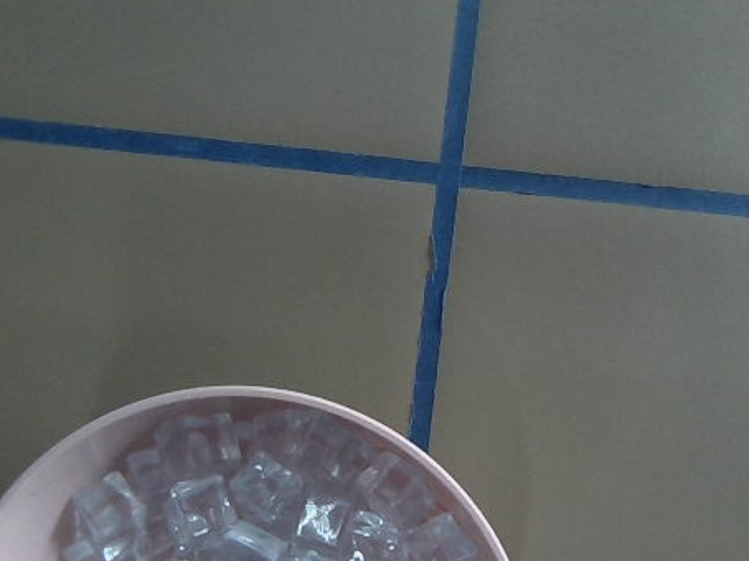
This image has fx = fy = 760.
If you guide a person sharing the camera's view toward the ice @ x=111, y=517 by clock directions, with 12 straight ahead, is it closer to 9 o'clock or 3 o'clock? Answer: 9 o'clock
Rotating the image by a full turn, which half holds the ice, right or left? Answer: left
